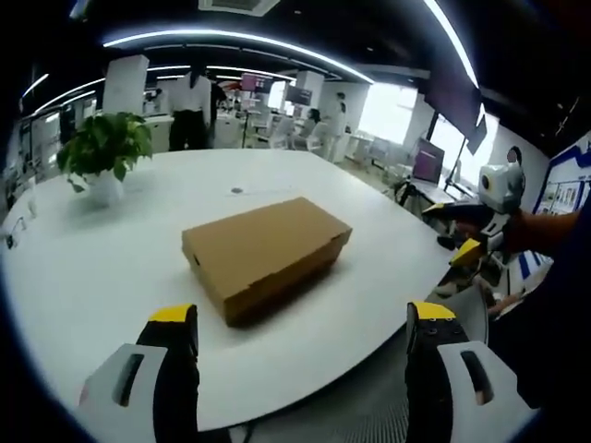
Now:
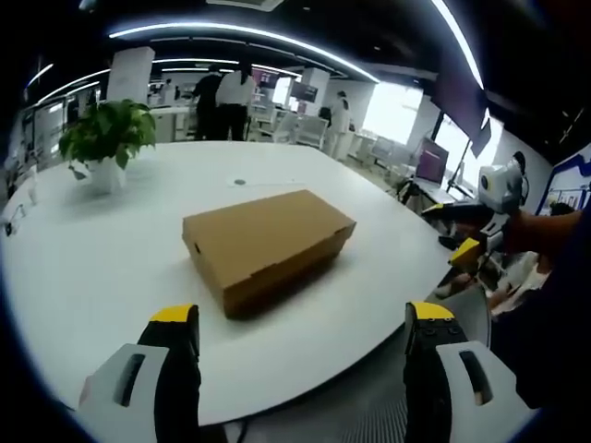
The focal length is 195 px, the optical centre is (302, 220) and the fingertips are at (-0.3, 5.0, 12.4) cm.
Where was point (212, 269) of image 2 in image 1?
[212, 281]
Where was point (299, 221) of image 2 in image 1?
[296, 230]
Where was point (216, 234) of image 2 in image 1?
[215, 246]
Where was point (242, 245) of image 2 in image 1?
[240, 257]
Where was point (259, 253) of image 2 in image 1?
[257, 263]
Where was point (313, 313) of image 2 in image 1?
[312, 319]
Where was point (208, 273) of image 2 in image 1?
[208, 284]
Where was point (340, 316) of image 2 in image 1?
[339, 320]
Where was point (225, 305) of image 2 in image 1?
[226, 315]
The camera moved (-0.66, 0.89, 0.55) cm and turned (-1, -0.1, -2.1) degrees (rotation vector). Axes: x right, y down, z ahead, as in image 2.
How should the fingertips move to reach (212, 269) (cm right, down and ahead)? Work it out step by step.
Same point in image 1: (212, 281)
Lens distortion: too large to triangulate
Depth by eye ≈ 22.3 cm
Right of the camera ≈ -11.4 cm
Down from the camera ≈ 6.3 cm
From the fingertips = (right, down, depth) - fingertips = (-11.4, 6.3, 22.3) - (-0.3, 5.0, 12.4) = (-11.1, 1.3, 9.9) cm
Is that point where the fingertips would close? no
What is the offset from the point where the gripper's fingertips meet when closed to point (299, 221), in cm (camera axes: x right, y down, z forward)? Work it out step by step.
Same point in image 1: (296, 230)
Lens distortion: small
Without the rotation = (296, 230) rotated by (1, 0.1, 2.1) degrees = (296, 226)
Disparity in y = 226 - 221 = 5 px, too small to triangulate
Depth by eye ≈ 35.9 cm
Right of the camera = (x - centre x) × depth / focal length = (299 - 302) × 35.9 / 195 = -0.6 cm
Down from the camera = (y - centre y) × depth / focal length = (221 - 220) × 35.9 / 195 = 0.2 cm
From the fingertips = (right, down, depth) - fingertips = (-0.6, 0.2, 35.9) - (-0.3, 5.0, 12.4) = (-0.3, -4.8, 23.5) cm
Is that point where the fingertips would close? no
